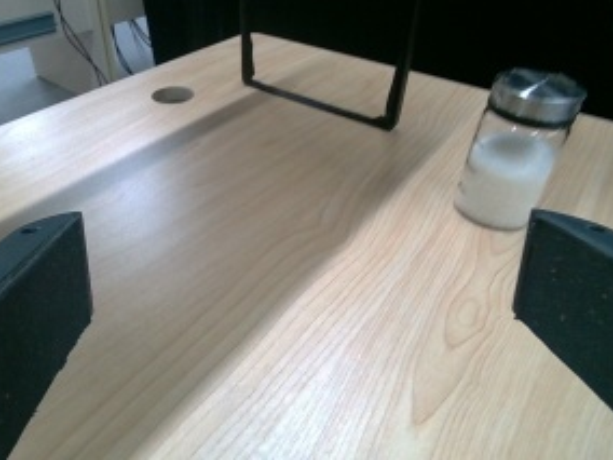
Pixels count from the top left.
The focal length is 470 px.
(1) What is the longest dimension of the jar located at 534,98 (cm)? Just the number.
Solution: 11.9
